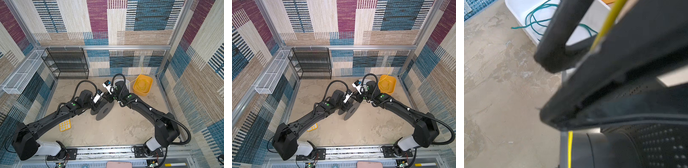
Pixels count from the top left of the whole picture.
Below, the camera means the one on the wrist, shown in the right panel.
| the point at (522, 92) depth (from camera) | 30.1 cm. |
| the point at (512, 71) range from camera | 32.2 cm. |
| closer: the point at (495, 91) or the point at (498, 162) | The point at (498, 162). |
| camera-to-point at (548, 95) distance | 29.9 cm. |
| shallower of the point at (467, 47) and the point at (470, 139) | The point at (470, 139). |
